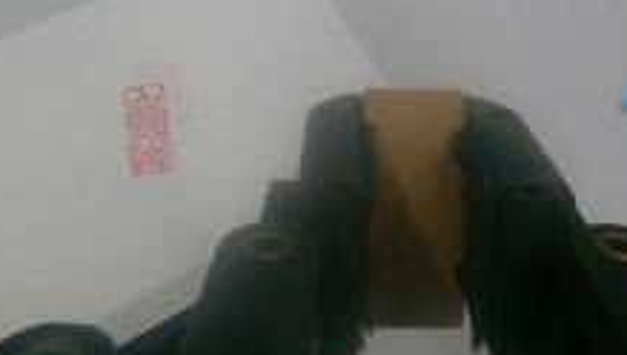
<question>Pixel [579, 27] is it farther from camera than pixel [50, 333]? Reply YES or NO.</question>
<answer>YES.</answer>
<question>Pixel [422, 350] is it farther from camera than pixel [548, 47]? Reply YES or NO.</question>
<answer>NO.</answer>
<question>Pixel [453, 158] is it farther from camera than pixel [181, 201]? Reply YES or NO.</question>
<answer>NO.</answer>
